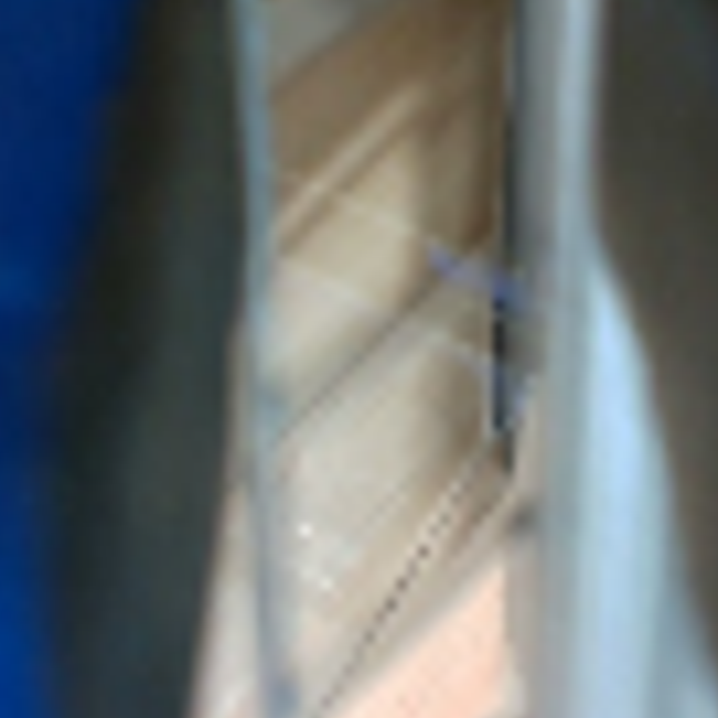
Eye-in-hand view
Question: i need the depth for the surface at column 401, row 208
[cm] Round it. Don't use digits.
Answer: twenty-four centimetres

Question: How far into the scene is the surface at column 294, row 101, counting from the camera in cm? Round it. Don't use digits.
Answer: twenty-one centimetres

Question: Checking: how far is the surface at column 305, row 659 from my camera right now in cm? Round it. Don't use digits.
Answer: twenty-eight centimetres

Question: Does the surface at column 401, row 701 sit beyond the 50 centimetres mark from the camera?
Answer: no

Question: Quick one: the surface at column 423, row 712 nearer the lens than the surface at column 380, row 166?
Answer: no

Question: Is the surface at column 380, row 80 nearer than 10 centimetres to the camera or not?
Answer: no

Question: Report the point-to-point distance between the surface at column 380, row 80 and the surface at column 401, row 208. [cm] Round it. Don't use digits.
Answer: two centimetres

